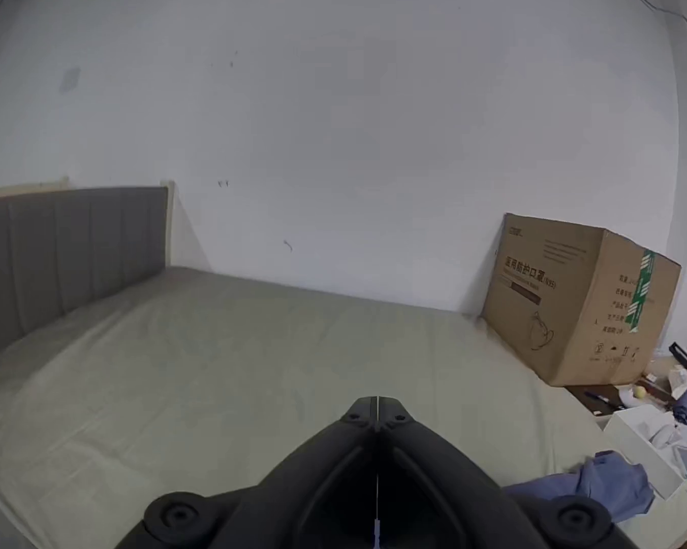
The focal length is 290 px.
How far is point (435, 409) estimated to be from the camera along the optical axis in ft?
1.847

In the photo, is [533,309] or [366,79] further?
[366,79]

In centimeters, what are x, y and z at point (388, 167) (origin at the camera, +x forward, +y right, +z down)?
(112.8, 18.0, -44.4)

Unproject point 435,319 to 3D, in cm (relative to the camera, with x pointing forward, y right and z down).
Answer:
(111.0, 36.6, 18.1)

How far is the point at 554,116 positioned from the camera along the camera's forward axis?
1005 millimetres

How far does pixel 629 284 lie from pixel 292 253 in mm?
1266

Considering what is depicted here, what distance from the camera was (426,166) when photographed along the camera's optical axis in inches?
44.07

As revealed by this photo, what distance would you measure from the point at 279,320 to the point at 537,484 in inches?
31.71

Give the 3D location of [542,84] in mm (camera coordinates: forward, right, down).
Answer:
(966, 929, -940)

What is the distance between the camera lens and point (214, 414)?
18.21 inches

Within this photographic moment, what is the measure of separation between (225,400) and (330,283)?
31.47 inches

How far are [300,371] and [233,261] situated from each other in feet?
2.534

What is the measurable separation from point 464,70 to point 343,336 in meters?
1.219

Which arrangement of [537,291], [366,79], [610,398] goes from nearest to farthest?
[610,398] → [537,291] → [366,79]

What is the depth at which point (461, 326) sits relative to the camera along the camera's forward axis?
1.064 m

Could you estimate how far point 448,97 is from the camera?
1033mm

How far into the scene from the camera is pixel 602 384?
26.13 inches

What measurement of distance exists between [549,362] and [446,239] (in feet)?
2.204

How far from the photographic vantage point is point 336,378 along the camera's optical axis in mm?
647

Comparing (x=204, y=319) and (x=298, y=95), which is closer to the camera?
(x=204, y=319)

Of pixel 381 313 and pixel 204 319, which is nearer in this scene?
pixel 204 319

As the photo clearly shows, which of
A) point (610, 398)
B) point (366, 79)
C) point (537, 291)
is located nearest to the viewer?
point (610, 398)

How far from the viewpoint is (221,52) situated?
1005 millimetres
